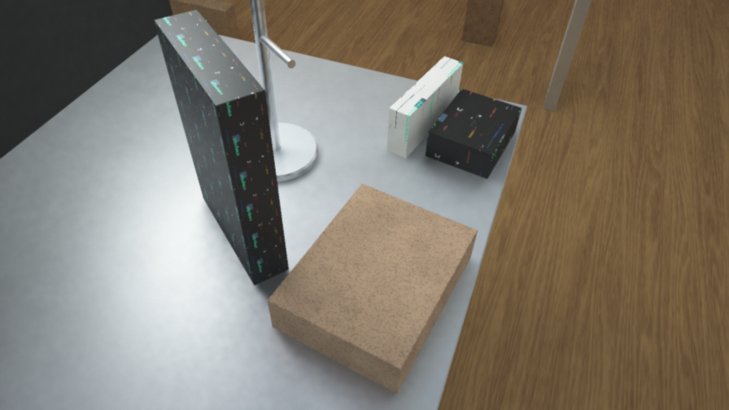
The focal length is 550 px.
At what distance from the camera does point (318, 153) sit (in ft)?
3.07

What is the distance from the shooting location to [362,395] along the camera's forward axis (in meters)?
0.64

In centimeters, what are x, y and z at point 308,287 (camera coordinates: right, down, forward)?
(-6.8, 10.1, 67.2)

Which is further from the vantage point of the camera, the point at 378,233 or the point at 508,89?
the point at 508,89

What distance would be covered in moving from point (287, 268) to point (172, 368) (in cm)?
19.4

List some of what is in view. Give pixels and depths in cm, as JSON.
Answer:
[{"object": "box", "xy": [373, 285], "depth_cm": 67.6}]

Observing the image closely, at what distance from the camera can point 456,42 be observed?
8.283 feet

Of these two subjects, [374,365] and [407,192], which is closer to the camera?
[374,365]

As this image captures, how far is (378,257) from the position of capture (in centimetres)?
70.6

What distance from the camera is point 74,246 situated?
78.7cm

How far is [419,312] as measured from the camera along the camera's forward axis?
65.0cm

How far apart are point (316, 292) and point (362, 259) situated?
7.6 cm

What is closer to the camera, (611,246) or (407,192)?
(407,192)

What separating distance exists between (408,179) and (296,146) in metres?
0.20

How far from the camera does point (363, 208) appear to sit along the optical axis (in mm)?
764

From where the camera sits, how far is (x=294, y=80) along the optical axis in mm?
1084

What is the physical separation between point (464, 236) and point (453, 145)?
209 millimetres

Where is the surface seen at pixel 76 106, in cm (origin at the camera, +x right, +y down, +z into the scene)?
(-53.0, -18.0, 101.0)
